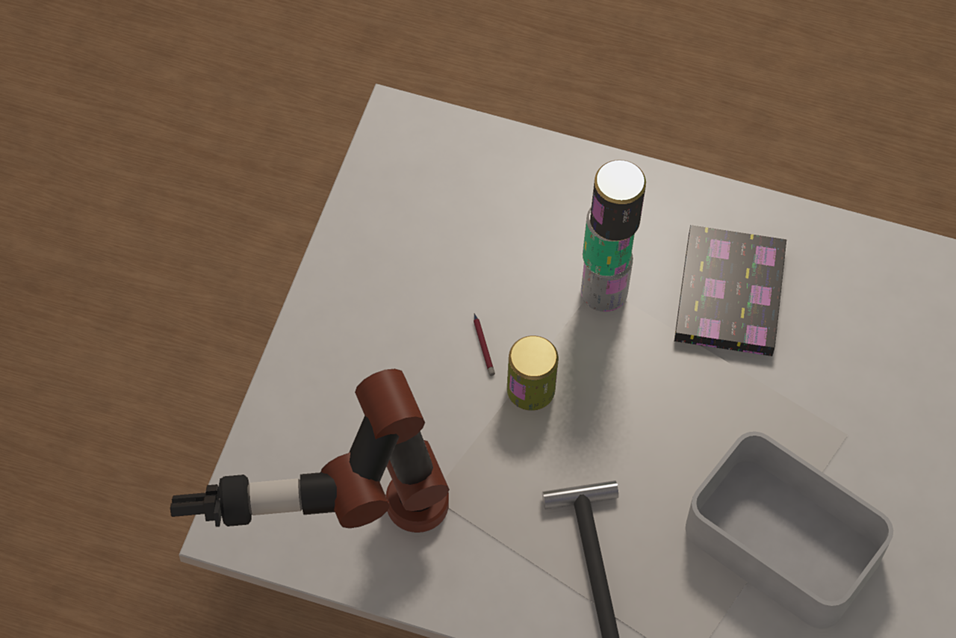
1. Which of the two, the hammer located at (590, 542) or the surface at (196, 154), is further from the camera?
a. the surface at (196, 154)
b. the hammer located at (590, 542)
a
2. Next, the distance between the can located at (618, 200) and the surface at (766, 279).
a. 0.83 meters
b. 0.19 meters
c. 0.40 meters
c
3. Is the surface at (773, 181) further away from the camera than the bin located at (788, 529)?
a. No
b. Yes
b
